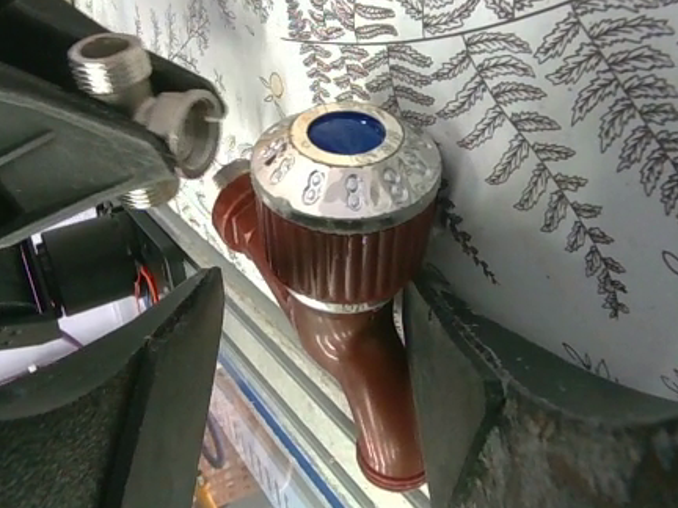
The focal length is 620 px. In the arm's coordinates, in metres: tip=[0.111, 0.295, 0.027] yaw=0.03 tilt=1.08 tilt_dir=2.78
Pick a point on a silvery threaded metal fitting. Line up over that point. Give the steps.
Silvery threaded metal fitting: at (110, 63)
Where the gripper would land: (313, 284)
Error right in the image ≈ -0.061 m
Error up in the image ≈ 0.043 m
Image right, in the arm's axes = (cos(yaw), sin(yaw)) = (cos(0.03), sin(0.03)) = (1.000, 0.030)
Image up, in the arm's axes = (-sin(yaw), cos(yaw)) = (-0.030, 1.000)
Move = error right × image right + error up × image up = -0.061 × (1.000, 0.030) + 0.043 × (-0.030, 1.000) = (-0.062, 0.041) m
New position = tip + move = (0.111, 0.295) + (-0.062, 0.041) = (0.049, 0.336) m
Distance to move = √((-0.062)² + 0.041²) = 0.074 m
Lined up before the move (within 0.02 m)? 0.074 ≥ 0.02, so no
